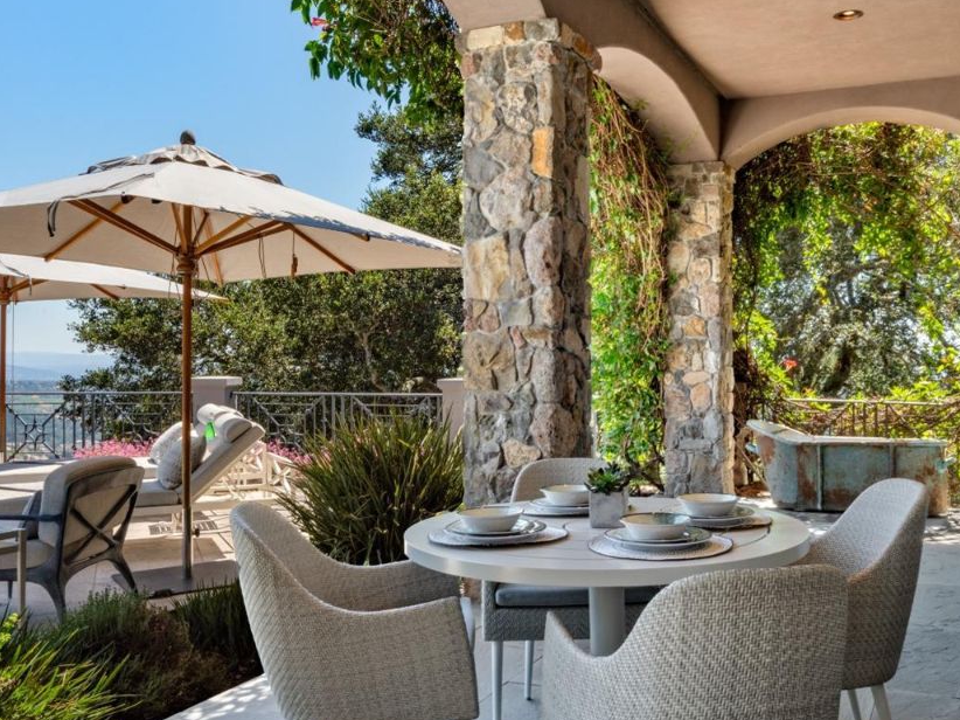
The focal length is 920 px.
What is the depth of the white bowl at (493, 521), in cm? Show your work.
Endpoints: (457, 521), (519, 517)
Actual size ≈ 14.8 cm
Size in the image = √((519 − 457)² + (521 − 517)²) = 62 px
Depth = focal length × actual size ÷ size in the image = 920 × 14.8 ÷ 62 = 219.6 cm
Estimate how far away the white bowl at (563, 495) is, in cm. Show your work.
Endpoints: (541, 492), (590, 492)
Actual size ≈ 13.6 cm
Size in the image = 590 − 541 = 49 px
Depth = focal length × actual size ÷ size in the image = 920 × 13.6 ÷ 49 = 255.3 cm
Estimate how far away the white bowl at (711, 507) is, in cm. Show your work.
Endpoints: (676, 499), (738, 499)
Actual size ≈ 16.3 cm
Size in the image = 738 − 676 = 62 px
Depth = focal length × actual size ÷ size in the image = 920 × 16.3 ÷ 62 = 241.9 cm
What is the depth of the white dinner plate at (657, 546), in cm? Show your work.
Endpoints: (604, 537), (710, 538)
Actual size ≈ 23.4 cm
Size in the image = √((710 − 604)² + (538 − 537)²) = 106 px
Depth = focal length × actual size ÷ size in the image = 920 × 23.4 ÷ 106 = 203.1 cm
